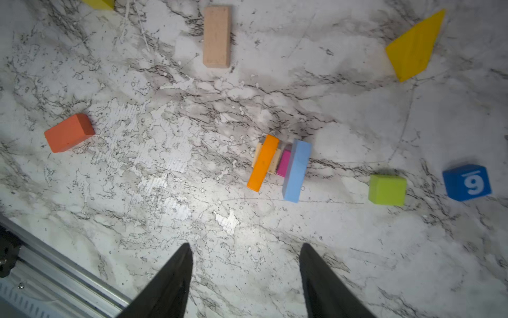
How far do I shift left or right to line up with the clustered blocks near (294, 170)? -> right 5.1 centimetres
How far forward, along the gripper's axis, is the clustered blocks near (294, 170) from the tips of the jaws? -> ~9.3 centimetres
